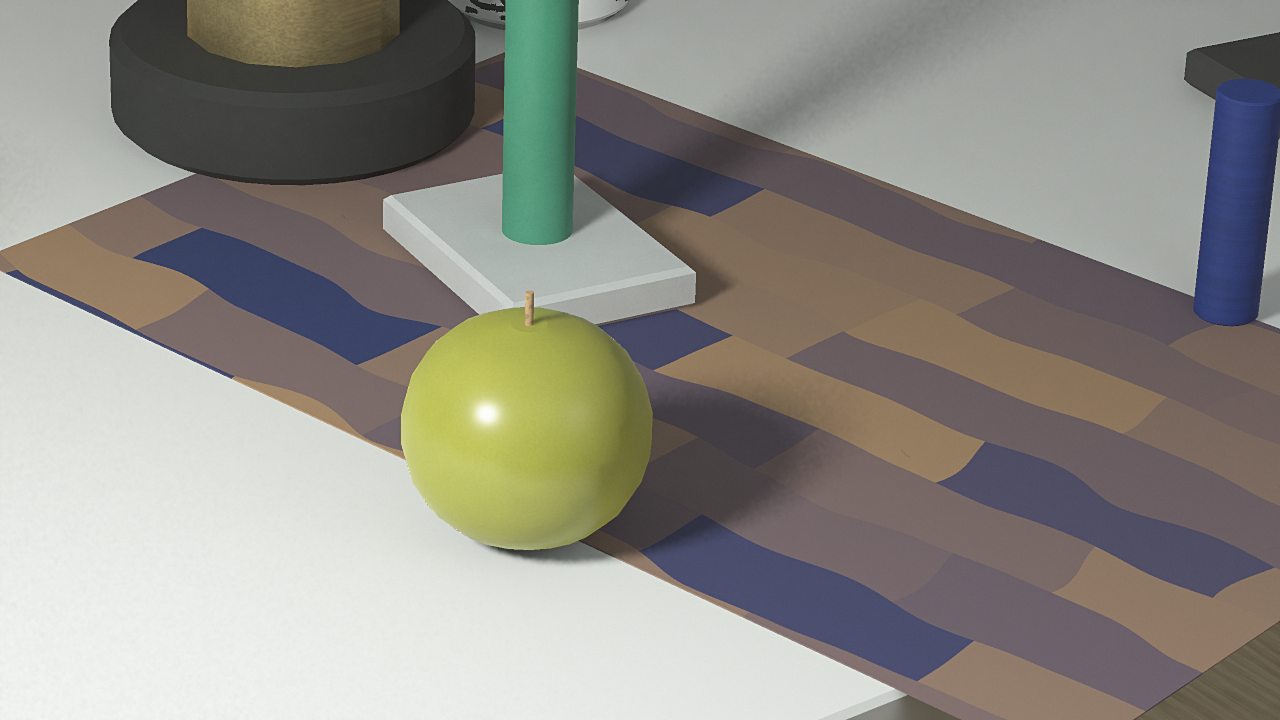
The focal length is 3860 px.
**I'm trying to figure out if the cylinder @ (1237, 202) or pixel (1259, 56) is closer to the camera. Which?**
The cylinder @ (1237, 202).

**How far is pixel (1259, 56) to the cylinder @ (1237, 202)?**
Around 0.21 m.

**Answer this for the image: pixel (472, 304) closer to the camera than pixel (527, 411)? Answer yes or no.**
No.

